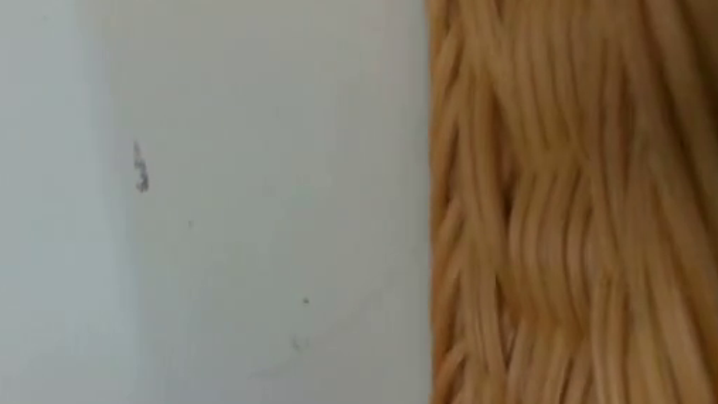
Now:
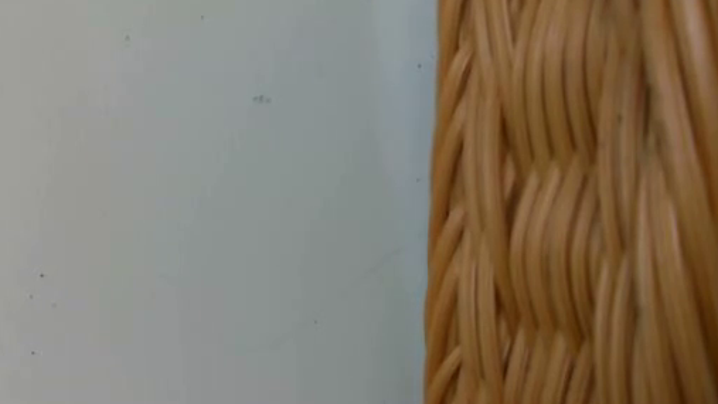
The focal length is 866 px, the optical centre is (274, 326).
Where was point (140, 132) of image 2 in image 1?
out of view
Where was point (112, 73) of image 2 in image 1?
out of view
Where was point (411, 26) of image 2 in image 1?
[389, 364]
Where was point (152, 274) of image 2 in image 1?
out of view
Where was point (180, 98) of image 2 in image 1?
out of view
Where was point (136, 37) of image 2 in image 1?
out of view
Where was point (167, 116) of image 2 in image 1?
out of view
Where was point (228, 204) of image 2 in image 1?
out of view
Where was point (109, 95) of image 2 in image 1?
out of view
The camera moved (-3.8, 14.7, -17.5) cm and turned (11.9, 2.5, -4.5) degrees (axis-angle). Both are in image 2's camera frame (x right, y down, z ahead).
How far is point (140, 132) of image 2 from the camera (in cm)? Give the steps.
Same point in image 1: out of view, so can't triangulate
Depth by eye ≈ 26.1 cm
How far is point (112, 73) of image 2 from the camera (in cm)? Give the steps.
Same point in image 1: out of view, so can't triangulate
Depth by eye ≈ 25.7 cm
